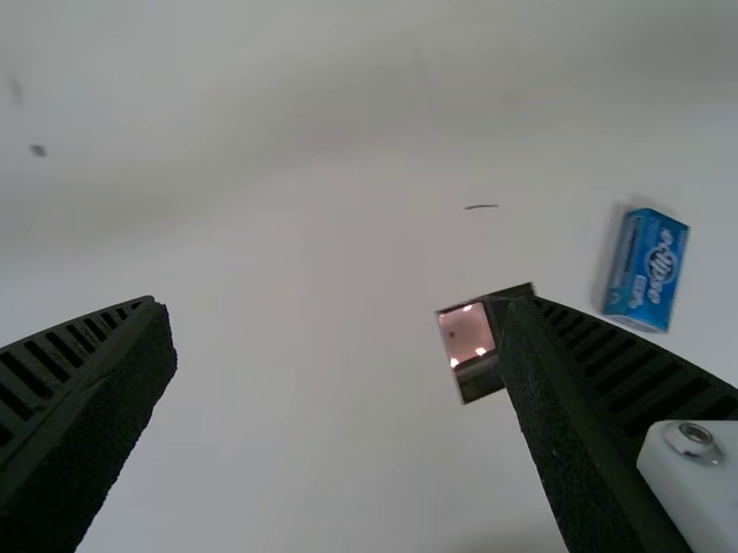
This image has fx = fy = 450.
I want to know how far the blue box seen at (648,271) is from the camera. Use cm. Approximately 29.2cm.
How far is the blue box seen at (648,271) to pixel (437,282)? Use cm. Approximately 14.2cm.
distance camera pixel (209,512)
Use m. Approximately 0.238m.
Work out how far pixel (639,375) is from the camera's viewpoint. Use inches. Approximately 3.3in.
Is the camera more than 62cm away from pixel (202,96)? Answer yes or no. No.
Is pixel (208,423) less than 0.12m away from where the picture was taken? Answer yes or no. No.
